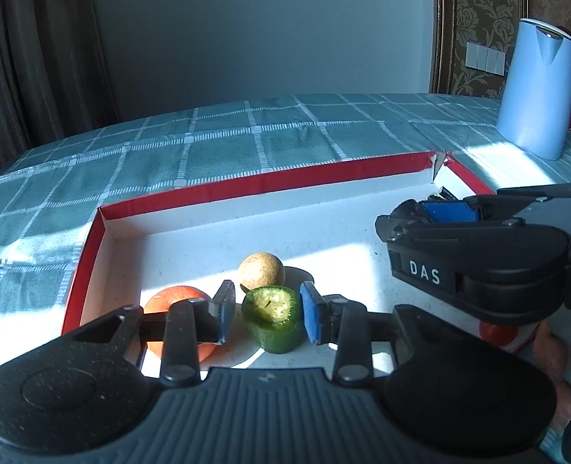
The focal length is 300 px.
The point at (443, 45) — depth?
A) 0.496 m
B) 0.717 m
B) 0.717 m

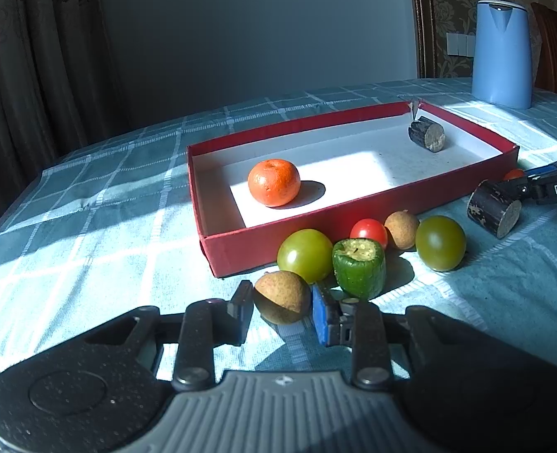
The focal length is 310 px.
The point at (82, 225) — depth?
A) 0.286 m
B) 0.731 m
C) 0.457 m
A) 0.286 m

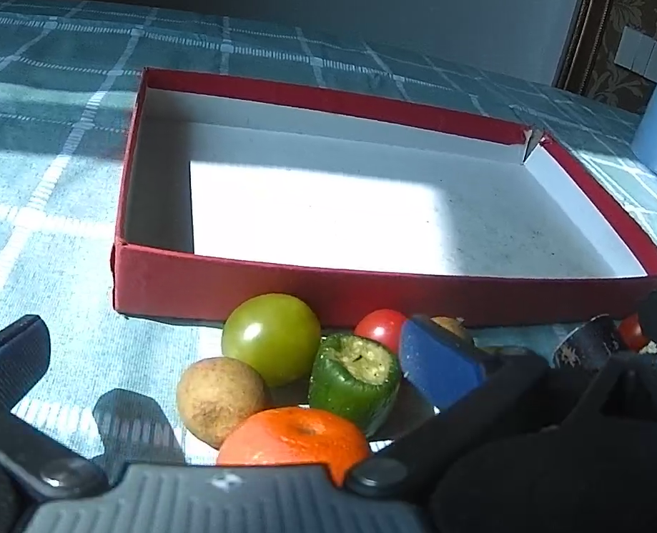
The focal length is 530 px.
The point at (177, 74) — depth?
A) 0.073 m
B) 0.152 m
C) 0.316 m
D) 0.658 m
C) 0.316 m

